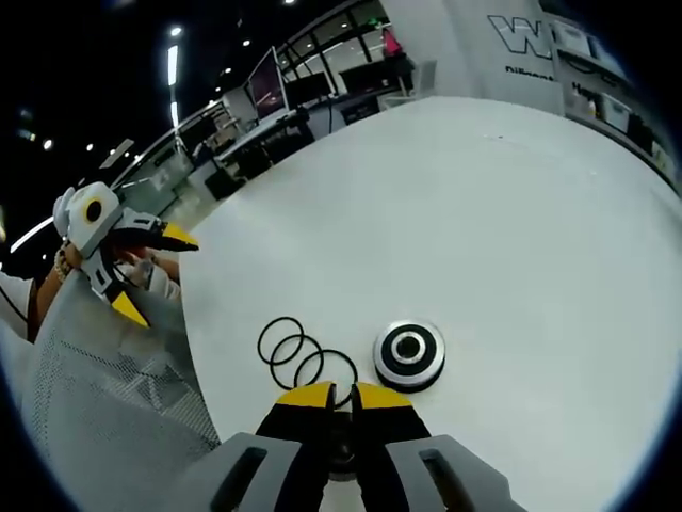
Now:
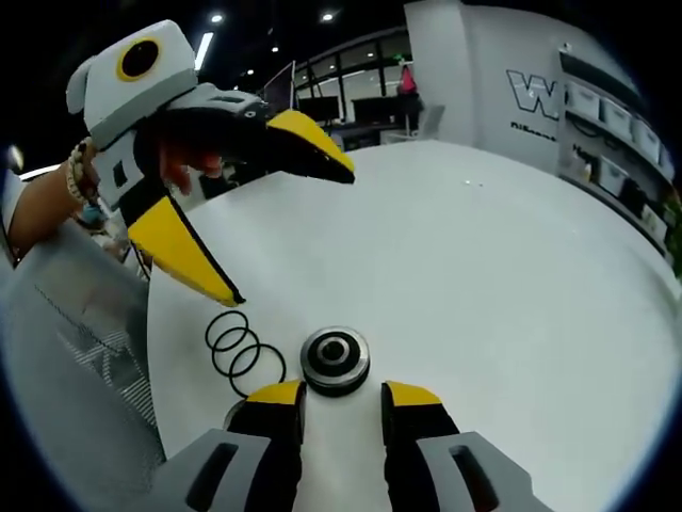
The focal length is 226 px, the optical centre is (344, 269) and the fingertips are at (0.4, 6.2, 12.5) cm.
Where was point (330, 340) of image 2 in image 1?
[403, 336]
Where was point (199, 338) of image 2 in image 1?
[252, 353]
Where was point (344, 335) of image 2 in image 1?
[417, 328]
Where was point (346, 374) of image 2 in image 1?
[426, 371]
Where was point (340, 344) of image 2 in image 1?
[414, 338]
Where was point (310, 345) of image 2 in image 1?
[382, 344]
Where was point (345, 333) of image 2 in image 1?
[417, 325]
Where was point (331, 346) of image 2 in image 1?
[406, 342]
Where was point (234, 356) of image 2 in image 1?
[296, 368]
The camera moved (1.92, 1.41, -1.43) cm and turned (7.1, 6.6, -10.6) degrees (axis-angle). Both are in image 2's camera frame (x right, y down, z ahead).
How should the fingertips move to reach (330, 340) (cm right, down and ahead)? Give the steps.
Match in image 1: (403, 336)
Lens distortion: small
With the camera's turn undone = (403, 336) rotated by (-7.1, -6.6, 10.6) degrees = (362, 374)
Parallax in y = 374 - 340 = 34 px
Pixels from centre = 374 - 269 = 105 px
Depth = (focal length * move down - pixels from centre * move ahead) / parallax = (226 * 1.41 - 105 * (-1.43)) / 34 = (318.66 - (-150.15)) / 34 = 468.81 / 34 = 13.8 cm
Right of the camera ≈ -0.8 cm
Down from the camera ≈ 4.5 cm
Offset = (right, down, depth) - fingertips = (-0.8, 4.5, 13.8) - (0.4, 6.2, 12.5) = (-1.2, -1.7, 1.3) cm
Is that point where the fingertips would close? maybe
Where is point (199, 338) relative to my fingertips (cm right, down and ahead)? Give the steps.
Match in image 1: (252, 353)
Lens distortion: too large to triangulate
Depth ≈ 16.6 cm
Right of the camera ≈ -13.0 cm
Down from the camera ≈ 6.2 cm
Offset = (right, down, depth) - fingertips = (-13.0, 6.2, 16.6) - (0.4, 6.2, 12.5) = (-13.4, 0.0, 4.1) cm
Is that point where the fingertips would close? no
